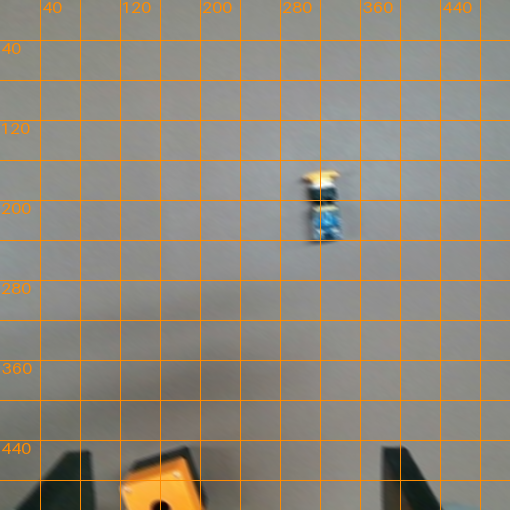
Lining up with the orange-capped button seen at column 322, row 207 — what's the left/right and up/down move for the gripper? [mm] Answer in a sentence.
73 millimeters to the right and 94 millimeters up should do it.
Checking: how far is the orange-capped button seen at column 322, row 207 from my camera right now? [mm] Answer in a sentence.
The camera is 547 millimeters from the orange-capped button seen at column 322, row 207.
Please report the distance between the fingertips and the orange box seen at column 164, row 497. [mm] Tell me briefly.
Around 444 millimeters, I'd say.
